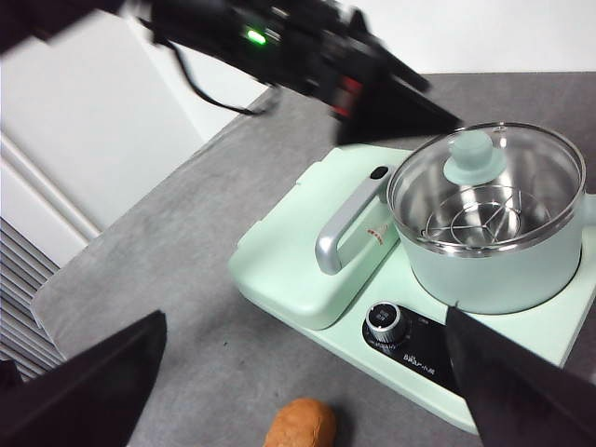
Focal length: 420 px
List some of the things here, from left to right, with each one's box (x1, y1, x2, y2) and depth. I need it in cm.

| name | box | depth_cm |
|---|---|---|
| mint green electric cooker | [229, 123, 596, 432] | 44.5 |
| orange bread roll | [264, 398, 336, 447] | 37.9 |
| glass pot lid | [387, 123, 586, 257] | 34.3 |
| mint green pot | [387, 123, 596, 314] | 31.4 |

